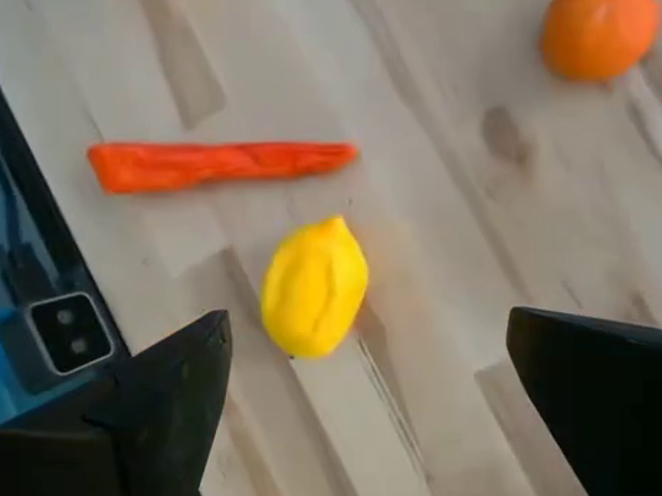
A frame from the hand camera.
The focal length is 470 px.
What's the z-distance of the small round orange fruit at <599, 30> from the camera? 18.9 cm, roughly.
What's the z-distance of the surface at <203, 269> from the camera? 27.2 cm, roughly.
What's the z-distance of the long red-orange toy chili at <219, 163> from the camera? 24.7 cm, roughly.
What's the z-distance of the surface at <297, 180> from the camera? 25.4 cm, roughly.
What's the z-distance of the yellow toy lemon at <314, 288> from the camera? 21.5 cm, roughly.
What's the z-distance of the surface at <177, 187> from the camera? 25.4 cm, roughly.
